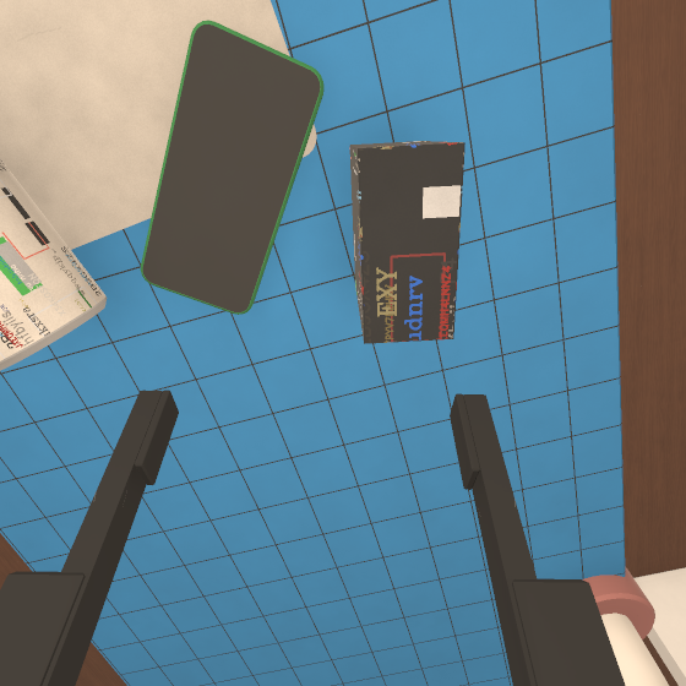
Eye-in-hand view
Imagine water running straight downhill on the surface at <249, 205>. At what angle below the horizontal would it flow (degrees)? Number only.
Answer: 0
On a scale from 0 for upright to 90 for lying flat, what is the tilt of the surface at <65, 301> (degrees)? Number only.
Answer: 27
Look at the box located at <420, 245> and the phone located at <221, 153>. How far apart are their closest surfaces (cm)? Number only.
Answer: 2
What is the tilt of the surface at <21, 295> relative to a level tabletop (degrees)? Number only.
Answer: 39
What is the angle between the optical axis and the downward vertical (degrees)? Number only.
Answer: 25
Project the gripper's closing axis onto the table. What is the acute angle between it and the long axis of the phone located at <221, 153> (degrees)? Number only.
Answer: 69
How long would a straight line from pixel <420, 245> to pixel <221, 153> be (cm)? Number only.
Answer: 14
